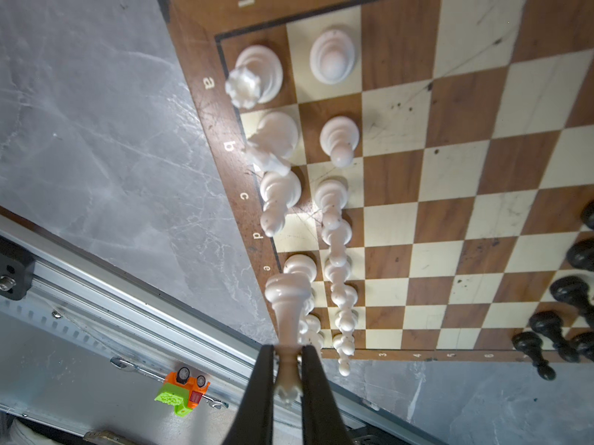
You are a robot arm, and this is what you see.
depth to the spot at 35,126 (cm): 13
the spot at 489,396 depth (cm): 26
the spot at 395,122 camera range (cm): 10
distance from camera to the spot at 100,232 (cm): 18
